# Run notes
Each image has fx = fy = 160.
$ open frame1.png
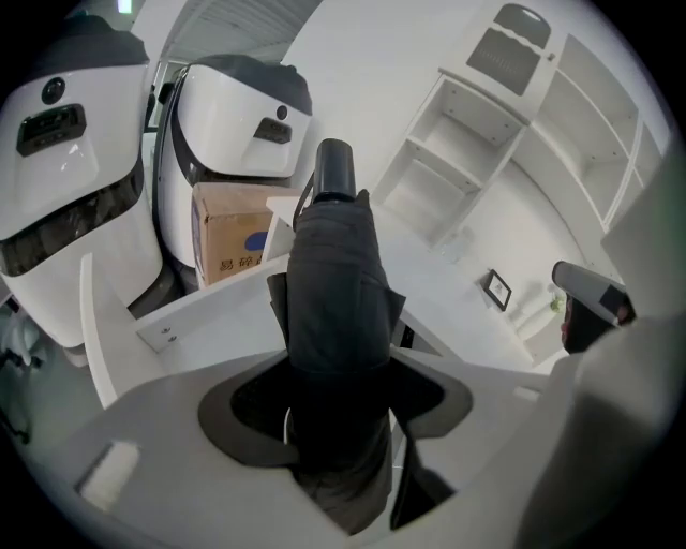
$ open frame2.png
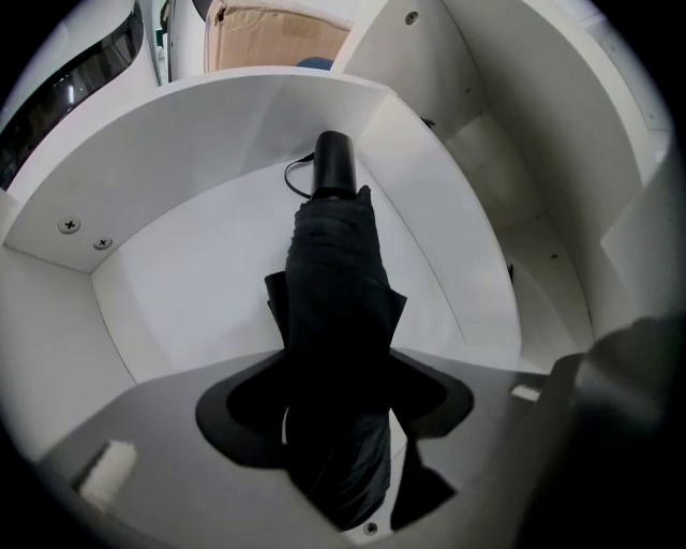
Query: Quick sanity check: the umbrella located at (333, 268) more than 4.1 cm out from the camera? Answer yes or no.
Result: Yes
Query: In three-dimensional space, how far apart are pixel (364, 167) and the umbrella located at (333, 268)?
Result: roughly 16.3 cm
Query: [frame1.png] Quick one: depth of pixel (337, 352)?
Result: 7.9 cm, roughly.
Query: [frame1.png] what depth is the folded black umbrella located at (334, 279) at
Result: Its depth is about 8.1 cm.
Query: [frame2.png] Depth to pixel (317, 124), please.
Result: The depth is 10.6 cm.
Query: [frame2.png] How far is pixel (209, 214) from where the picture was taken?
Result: Depth: 10.1 cm.
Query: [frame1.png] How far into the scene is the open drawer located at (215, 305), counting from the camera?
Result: Looks like 22.8 cm.
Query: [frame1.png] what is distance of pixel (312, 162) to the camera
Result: Around 79.6 cm.
